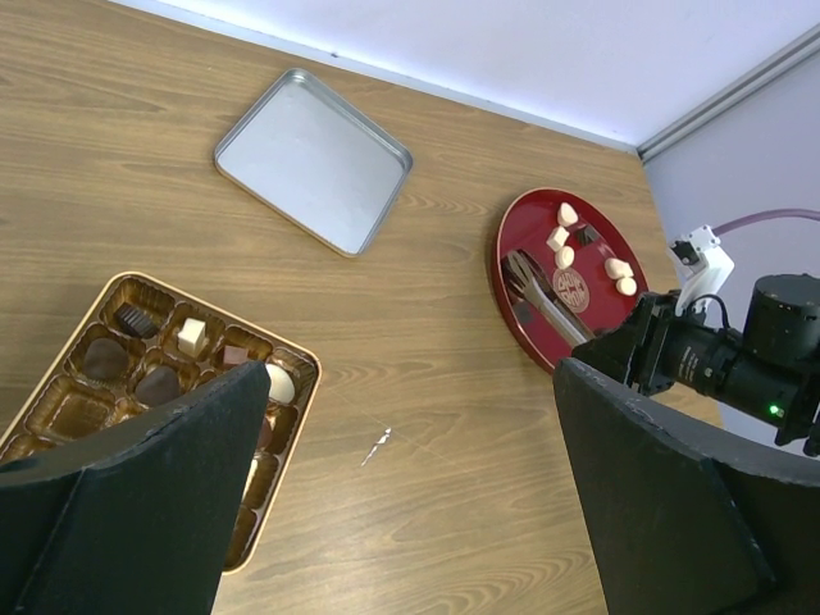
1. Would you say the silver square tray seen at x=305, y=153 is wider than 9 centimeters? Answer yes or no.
Yes.
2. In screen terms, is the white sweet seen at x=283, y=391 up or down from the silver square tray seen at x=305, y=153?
Down.
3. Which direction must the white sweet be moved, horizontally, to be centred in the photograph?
Right.
